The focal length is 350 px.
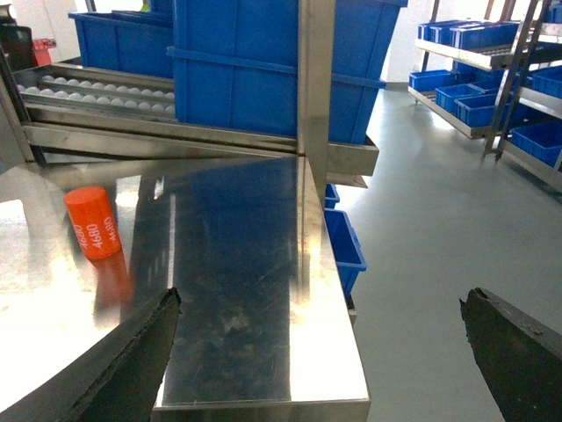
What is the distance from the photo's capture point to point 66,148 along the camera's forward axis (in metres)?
0.746

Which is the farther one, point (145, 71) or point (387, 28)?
point (145, 71)

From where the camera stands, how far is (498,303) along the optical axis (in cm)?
8.5

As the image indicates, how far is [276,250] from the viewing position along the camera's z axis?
47.0cm

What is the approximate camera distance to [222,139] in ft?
2.592

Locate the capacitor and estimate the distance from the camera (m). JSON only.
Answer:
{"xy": [94, 221], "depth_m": 0.424}

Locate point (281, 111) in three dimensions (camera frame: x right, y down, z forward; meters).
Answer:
(-0.013, -0.247, 0.813)

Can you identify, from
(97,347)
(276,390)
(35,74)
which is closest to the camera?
(97,347)

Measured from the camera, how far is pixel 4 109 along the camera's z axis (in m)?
0.689

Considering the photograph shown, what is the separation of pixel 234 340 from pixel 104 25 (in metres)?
1.189

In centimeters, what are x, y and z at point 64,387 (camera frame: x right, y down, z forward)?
(-4.2, 3.2, 6.6)

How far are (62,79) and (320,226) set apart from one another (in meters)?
1.011

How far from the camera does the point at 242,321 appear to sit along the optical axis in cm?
35.8

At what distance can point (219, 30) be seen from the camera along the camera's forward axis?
730 mm

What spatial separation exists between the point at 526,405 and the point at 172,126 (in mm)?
797

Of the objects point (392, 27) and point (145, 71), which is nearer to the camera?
point (392, 27)

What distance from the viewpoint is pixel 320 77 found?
0.686m

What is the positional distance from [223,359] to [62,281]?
23.1 cm
